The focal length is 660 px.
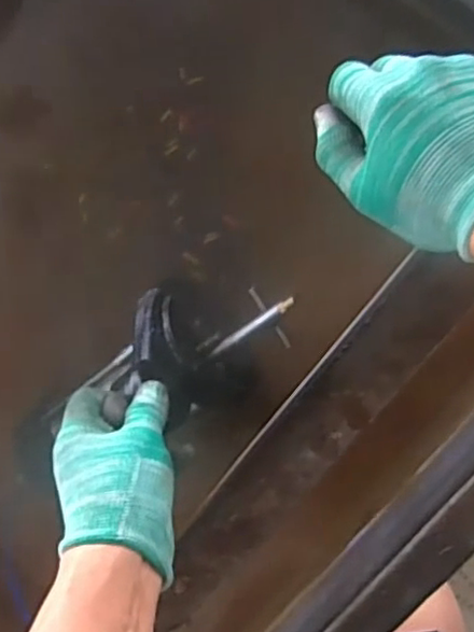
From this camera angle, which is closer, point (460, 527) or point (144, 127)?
point (460, 527)

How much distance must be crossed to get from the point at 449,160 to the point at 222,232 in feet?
1.094

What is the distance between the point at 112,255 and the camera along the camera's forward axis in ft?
2.132

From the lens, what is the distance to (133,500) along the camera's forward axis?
0.393 meters

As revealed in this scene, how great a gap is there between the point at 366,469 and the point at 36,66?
1.600 ft

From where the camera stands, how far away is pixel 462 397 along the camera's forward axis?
58.5 cm

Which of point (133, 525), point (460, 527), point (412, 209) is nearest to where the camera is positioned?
point (412, 209)

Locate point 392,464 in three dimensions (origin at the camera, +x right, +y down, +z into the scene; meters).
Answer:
(0.146, 0.138, 0.617)

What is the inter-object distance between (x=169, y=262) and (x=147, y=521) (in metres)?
0.303

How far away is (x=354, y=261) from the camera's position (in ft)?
1.904

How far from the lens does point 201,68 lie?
0.614 metres

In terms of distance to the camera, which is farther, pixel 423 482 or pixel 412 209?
pixel 423 482

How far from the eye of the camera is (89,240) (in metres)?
0.650

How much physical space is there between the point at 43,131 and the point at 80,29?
0.100 metres

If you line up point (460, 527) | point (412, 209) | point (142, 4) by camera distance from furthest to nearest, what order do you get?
1. point (142, 4)
2. point (460, 527)
3. point (412, 209)

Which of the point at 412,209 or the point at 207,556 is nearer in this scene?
the point at 412,209

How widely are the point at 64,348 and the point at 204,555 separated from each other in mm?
272

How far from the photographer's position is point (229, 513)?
1.524 feet

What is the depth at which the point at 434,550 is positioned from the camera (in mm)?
434

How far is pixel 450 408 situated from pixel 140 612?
1.075ft

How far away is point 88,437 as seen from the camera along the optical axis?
1.402 feet

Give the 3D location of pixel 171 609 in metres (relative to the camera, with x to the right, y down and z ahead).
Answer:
(-0.044, 0.203, 0.477)

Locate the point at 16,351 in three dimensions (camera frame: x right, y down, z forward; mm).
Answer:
(-212, 33, 666)
